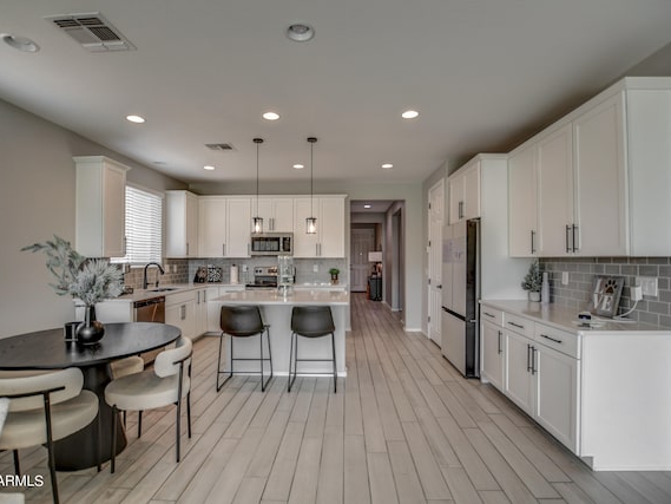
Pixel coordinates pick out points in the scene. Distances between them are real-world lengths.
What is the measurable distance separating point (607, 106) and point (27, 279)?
5.03 metres

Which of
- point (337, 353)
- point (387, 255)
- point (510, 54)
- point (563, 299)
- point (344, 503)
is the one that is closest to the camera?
point (344, 503)

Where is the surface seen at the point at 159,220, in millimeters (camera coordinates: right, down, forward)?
(-2893, -524, 5854)

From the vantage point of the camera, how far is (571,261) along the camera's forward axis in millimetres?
3372

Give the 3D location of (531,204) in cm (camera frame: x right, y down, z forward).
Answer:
(192, -46, 347)

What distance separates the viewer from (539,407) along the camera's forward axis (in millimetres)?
2772

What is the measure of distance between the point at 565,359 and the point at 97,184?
4760mm

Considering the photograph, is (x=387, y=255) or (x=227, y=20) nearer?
(x=227, y=20)

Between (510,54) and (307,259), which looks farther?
(307,259)

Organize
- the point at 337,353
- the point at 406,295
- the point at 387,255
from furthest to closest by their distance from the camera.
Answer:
the point at 387,255, the point at 406,295, the point at 337,353

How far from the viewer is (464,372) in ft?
13.2

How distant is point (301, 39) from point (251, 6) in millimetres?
369

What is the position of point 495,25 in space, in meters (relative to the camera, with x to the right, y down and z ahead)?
(0.95, -1.35, 2.11)

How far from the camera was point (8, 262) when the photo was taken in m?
3.18

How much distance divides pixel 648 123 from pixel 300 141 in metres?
3.19

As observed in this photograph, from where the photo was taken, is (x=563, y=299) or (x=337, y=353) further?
(x=337, y=353)

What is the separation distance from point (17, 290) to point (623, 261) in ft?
17.0

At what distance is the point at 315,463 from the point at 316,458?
0.18 ft

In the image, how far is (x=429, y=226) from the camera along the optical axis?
6.07 metres

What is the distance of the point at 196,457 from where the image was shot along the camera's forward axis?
2.45 meters

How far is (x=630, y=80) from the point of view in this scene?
2.26 m

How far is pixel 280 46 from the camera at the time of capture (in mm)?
2343

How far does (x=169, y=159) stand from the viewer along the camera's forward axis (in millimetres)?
5142
